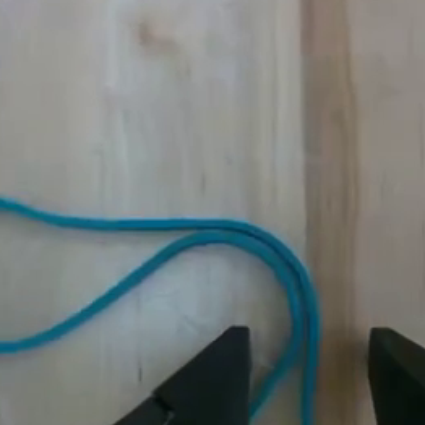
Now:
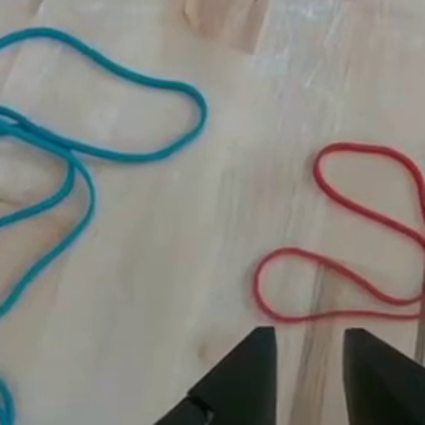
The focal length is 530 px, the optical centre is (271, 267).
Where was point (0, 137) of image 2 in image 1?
out of view
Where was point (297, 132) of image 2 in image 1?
out of view
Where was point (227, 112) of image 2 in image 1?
out of view
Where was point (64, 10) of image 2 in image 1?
out of view
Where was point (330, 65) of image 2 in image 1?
out of view
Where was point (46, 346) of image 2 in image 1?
out of view
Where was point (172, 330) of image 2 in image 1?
out of view
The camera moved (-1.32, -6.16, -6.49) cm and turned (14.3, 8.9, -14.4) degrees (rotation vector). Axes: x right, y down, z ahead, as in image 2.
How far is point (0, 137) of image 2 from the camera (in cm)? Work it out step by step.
Same point in image 1: out of view, so can't triangulate
Depth ≈ 19.0 cm
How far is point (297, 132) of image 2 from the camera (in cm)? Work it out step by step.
Same point in image 1: out of view, so can't triangulate
Depth ≈ 21.8 cm
